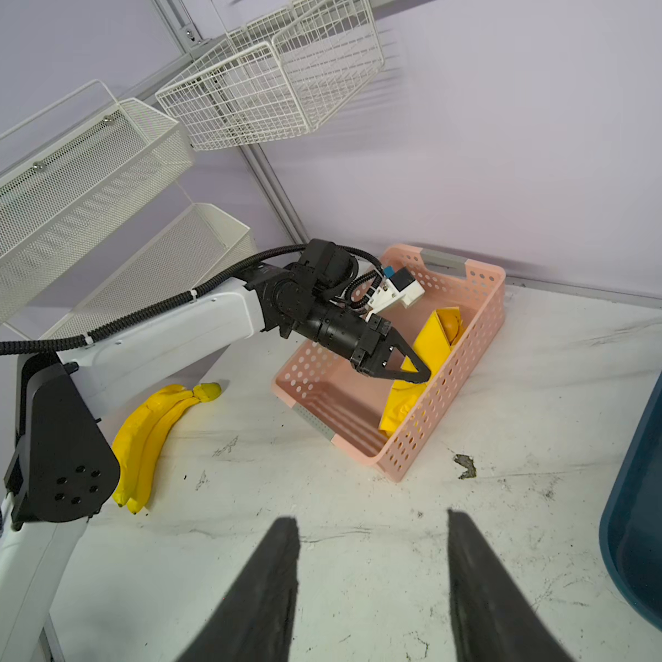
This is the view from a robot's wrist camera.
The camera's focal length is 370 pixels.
Question: How much more must the gripper move forward for its fingers to be level with the pink basket seen at (439, 412) (mm)? Tell me briefly.
Answer: Close to 305 mm.

Question: From the wrist camera view, is the paper napkin seen at (434, 343) on the gripper's left side? (Y/N)
Answer: N

Question: Still short of the paper napkin seen at (434, 343) after the jaws advance 200 mm straight ahead? (Y/N)
Answer: Y

Question: From fingertips to the blue tub seen at (612, 503), what's the distance (mm)? Tell me briefly.
Answer: Approximately 308 mm.

Question: What's the left-right separation from the fingertips to the pink basket seen at (439, 412) (mm)? Tell me briefly.
Answer: It's 97 mm to the right.

